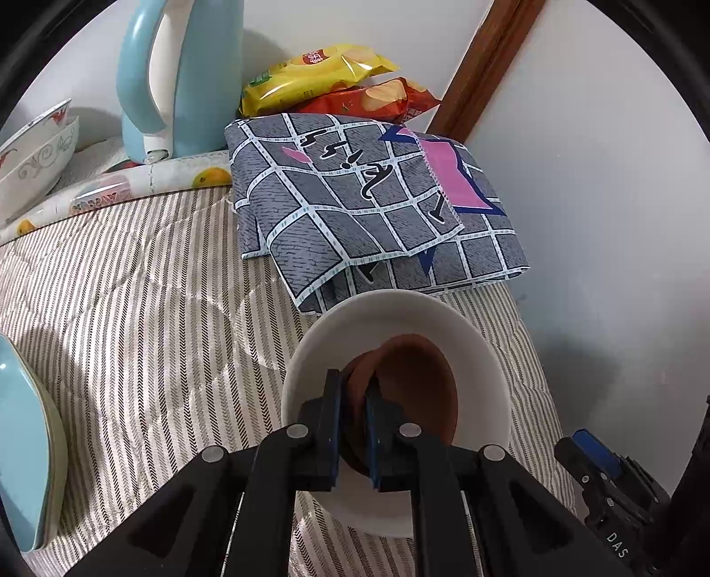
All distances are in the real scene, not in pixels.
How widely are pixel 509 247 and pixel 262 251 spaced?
0.227 m

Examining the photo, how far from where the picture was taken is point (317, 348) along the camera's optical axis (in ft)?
0.396

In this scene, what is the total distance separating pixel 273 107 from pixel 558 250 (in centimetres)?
41.6

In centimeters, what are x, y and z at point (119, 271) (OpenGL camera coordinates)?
(-18.1, 2.9, -15.4)

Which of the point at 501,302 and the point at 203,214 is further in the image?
the point at 501,302

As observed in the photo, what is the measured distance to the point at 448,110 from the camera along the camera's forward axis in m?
0.377

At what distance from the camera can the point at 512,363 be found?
225 millimetres

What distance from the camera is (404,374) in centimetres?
13.5

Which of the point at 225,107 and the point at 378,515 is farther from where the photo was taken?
the point at 225,107

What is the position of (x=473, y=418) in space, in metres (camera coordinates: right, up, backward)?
(0.072, -0.064, -0.138)

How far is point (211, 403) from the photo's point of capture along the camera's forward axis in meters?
0.140

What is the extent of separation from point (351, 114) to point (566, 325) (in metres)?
0.390

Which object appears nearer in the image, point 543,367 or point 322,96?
point 322,96

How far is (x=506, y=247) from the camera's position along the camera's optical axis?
0.234m

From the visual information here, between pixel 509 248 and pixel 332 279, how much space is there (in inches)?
7.14

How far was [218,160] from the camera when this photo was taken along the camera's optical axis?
7.78 inches

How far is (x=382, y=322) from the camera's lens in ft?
0.481

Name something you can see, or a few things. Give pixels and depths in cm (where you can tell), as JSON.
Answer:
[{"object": "small brown bowl", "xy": [413, 386], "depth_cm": 13.4}, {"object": "folded grey checked cloth", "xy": [368, 204], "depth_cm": 20.4}, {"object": "white patterned bowl", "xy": [484, 369], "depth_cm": 14.2}, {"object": "light blue kettle", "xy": [178, 80]}]
